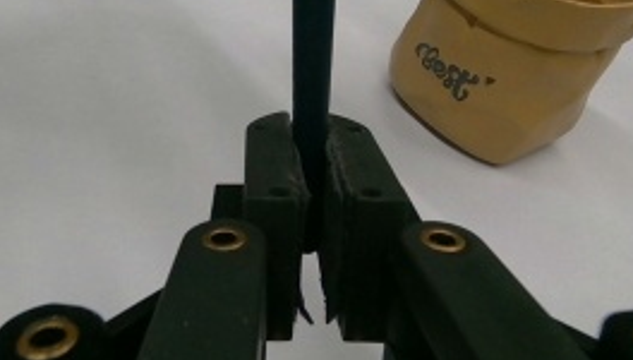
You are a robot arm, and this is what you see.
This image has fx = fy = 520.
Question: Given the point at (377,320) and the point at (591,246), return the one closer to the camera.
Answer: The point at (377,320).

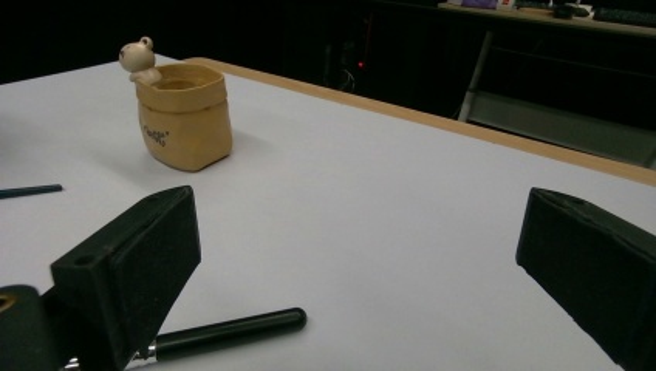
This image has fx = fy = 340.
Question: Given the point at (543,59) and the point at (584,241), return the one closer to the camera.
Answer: The point at (584,241).

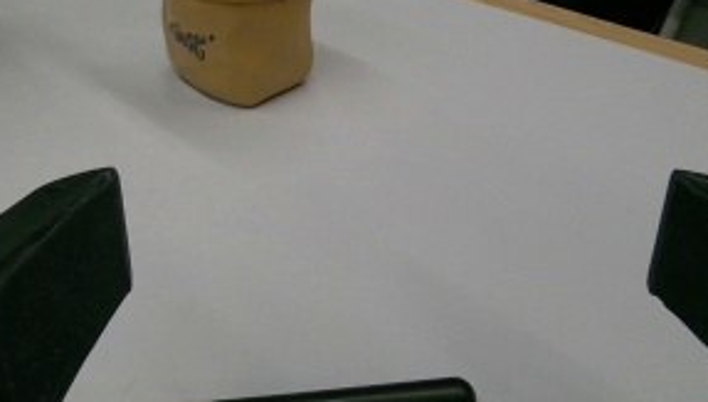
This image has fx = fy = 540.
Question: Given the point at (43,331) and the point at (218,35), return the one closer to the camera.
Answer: The point at (43,331).

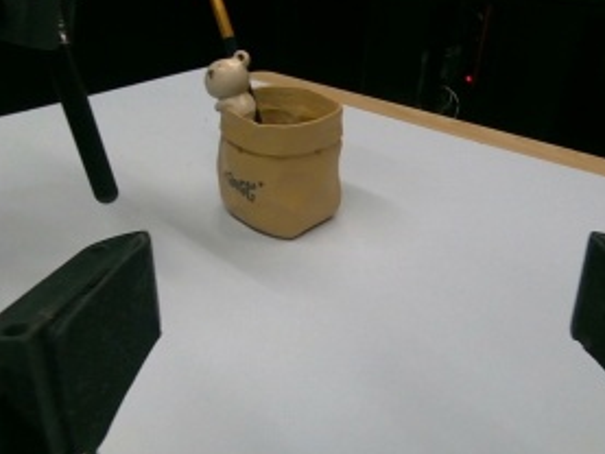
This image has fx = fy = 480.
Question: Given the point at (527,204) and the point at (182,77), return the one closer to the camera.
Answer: The point at (527,204).

